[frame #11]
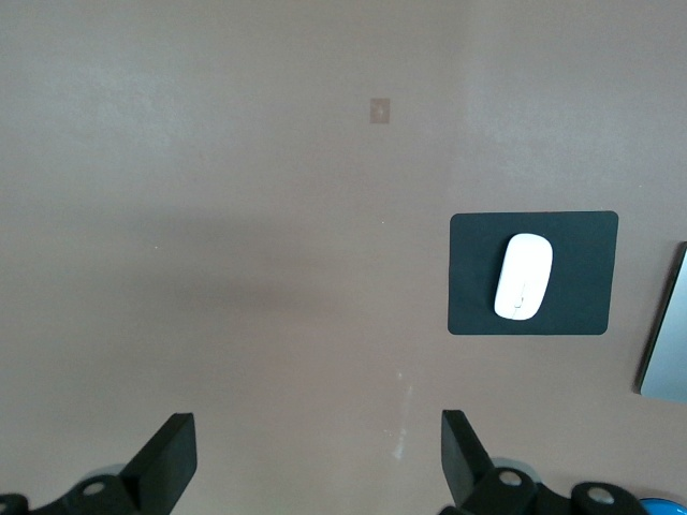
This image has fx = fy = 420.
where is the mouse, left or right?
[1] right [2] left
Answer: [1] right
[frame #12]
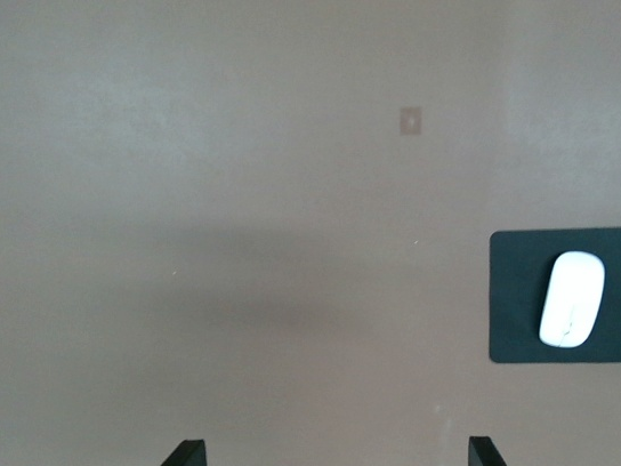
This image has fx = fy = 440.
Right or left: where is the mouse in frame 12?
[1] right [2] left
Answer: [1] right
